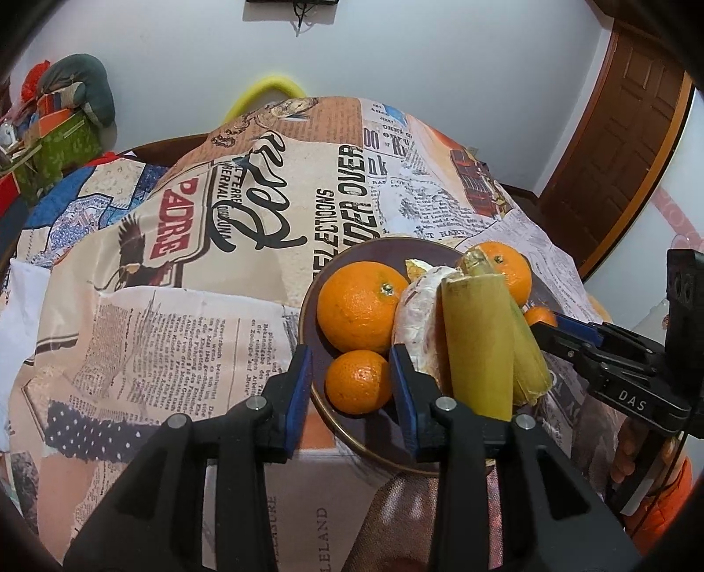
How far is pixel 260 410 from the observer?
0.233 feet

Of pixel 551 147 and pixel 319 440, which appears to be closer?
pixel 319 440

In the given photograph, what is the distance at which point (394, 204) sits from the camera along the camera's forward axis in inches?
12.86

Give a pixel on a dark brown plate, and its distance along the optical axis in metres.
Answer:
(378,248), 0.225 metres

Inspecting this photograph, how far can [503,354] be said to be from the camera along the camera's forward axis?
0.112 meters

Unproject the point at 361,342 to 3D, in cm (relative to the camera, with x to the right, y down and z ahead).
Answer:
(0.5, 3.2, 14.7)

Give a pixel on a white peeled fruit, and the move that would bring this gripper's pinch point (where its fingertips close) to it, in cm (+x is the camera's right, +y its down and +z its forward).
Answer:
[418,317], offset (3.2, -1.9, -0.3)

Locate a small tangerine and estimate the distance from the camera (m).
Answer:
[359, 380], 0.127 m

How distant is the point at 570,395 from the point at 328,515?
8.83 inches

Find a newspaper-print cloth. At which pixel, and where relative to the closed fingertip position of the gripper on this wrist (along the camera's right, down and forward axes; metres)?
(175, 308), offset (-0.119, -0.019, 0.023)

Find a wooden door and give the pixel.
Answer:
(616, 154)

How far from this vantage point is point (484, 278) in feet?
0.361

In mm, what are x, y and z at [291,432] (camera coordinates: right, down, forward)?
(-18, 43, 68)

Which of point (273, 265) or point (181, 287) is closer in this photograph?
point (181, 287)

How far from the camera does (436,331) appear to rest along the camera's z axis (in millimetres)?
129

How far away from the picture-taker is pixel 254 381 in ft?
0.475

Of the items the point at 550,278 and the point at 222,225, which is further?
the point at 550,278

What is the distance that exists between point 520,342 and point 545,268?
222mm

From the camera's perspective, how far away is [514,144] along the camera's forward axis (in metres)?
1.507

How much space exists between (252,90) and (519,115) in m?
1.643

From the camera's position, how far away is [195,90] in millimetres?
872

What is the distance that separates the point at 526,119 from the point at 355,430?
2096 millimetres
